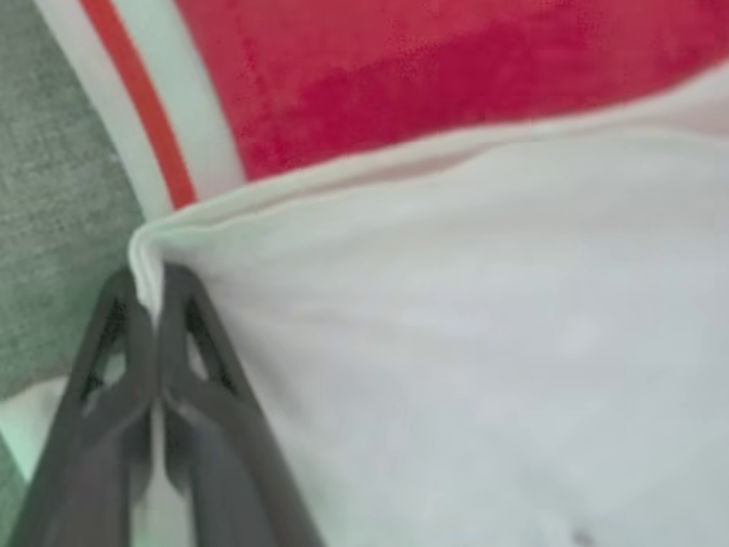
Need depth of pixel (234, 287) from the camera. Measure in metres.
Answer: Maybe 0.094 metres.
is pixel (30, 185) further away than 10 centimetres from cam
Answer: nope
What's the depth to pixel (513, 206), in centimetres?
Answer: Roughly 10.4 centimetres from the viewpoint.
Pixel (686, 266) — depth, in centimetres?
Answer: Its depth is about 11.5 centimetres.
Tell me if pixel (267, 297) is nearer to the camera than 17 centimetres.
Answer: yep
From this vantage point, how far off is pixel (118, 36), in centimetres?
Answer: I'd estimate 8.3 centimetres.
